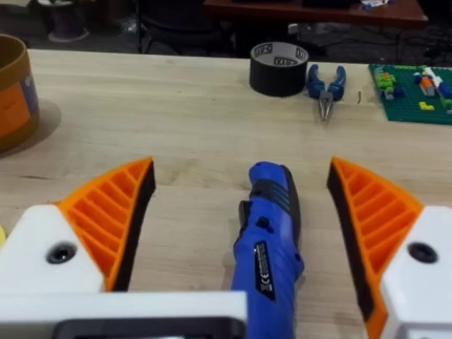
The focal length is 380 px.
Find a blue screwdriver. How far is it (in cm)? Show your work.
Location: (267, 245)
Opposite edges: (233, 248), (299, 252)
Size in the image = √((299 - 233)² + (252 - 248)²) = 66 px
Physical size ≈ 5.3 cm
Depth = focal length · physical size / size in the image = 380 · 5.3 / 66 = 30.5 cm
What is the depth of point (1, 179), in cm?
41.4
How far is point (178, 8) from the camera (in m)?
1.855
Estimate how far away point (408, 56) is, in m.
2.920
